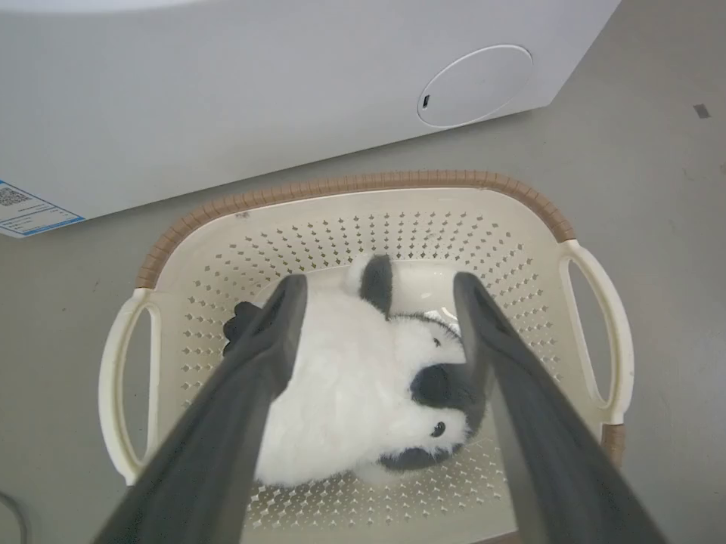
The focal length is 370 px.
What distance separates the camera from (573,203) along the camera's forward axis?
1.353 ft

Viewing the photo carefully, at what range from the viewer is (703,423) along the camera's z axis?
34.3cm

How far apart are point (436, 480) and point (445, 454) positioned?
32 mm

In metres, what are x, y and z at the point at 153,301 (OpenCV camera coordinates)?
(-0.143, 0.020, 0.261)

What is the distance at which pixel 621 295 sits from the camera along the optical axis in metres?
0.382

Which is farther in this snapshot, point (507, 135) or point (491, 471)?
point (507, 135)

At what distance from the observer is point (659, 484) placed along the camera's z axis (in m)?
0.334

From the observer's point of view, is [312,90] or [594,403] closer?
[594,403]

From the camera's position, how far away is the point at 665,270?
386 millimetres

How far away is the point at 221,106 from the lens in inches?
11.47

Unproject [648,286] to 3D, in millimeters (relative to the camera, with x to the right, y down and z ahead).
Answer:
(313, 17, 383)

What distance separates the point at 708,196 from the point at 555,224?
33.3cm

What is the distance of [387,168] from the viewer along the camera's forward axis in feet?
1.398

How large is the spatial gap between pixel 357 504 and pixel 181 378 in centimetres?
15.9

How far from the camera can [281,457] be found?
247mm

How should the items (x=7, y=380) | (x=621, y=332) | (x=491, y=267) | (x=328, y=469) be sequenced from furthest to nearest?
(x=7, y=380) → (x=491, y=267) → (x=328, y=469) → (x=621, y=332)

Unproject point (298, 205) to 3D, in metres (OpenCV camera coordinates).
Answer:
(-0.047, -0.048, 0.272)

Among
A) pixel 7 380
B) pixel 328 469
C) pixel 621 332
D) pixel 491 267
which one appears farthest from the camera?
pixel 7 380

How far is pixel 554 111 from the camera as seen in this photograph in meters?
0.442

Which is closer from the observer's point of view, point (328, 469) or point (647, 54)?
point (328, 469)

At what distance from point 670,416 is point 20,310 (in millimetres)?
699

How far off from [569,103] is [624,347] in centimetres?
37.0

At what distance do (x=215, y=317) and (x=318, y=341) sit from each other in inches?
4.66
